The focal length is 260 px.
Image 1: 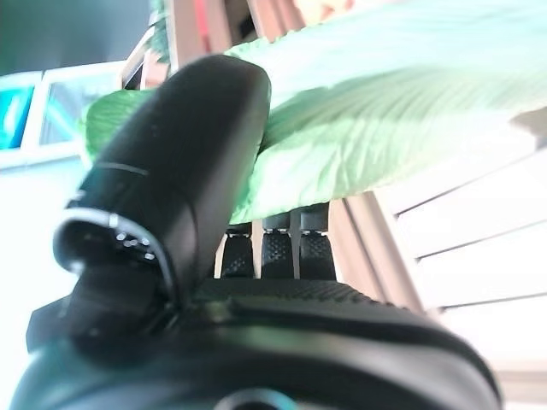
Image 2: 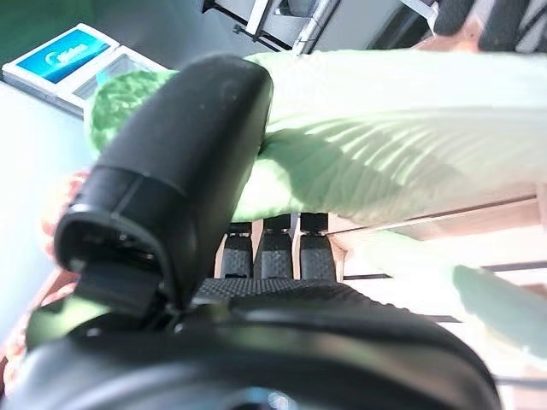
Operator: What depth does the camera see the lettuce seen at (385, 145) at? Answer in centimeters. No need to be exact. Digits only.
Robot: 11
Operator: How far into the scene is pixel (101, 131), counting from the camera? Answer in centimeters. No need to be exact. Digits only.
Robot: 12
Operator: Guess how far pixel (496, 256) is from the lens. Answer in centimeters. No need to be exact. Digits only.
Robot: 39
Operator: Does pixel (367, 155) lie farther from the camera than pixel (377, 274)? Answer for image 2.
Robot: no
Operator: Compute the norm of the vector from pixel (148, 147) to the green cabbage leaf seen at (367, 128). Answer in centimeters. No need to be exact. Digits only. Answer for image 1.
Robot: 10
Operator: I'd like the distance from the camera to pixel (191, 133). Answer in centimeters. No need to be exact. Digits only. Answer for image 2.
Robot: 6
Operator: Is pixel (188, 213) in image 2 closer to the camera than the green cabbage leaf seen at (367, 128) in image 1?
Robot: yes
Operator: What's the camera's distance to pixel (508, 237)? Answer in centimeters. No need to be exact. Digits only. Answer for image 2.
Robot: 39
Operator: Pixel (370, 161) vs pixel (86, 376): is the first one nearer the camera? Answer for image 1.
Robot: no
